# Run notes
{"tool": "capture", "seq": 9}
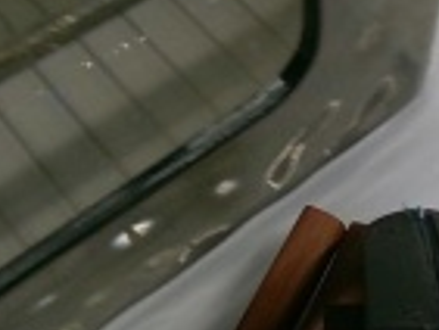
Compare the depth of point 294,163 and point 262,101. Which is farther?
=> Point 294,163
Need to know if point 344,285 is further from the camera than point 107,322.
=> Nope
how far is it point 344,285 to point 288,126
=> 2.9cm
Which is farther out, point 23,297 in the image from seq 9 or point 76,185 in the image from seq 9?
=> Point 76,185 in the image from seq 9
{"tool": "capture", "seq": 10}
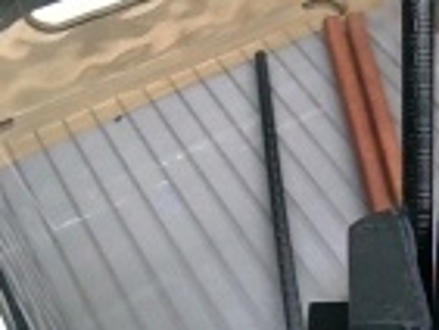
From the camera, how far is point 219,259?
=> 21.8cm
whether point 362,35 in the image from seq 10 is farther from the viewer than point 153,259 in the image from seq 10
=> Yep
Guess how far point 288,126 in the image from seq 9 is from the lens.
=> 10.7cm
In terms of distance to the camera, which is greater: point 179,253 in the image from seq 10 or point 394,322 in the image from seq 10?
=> Point 179,253 in the image from seq 10
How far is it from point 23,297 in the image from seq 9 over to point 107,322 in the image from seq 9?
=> 2.6cm
